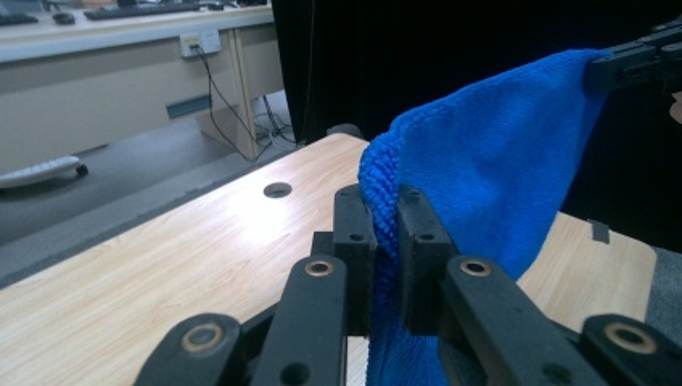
The point at (132, 79) lies at roughly 4.5 feet from the camera.
The segment joining the point at (108, 76) and the point at (570, 229) has a length of 5.0 feet.
The range from the camera to the point at (158, 316) is 1.3 feet.
For the point at (32, 187) versus the point at (108, 76), the deeper object is the point at (32, 187).
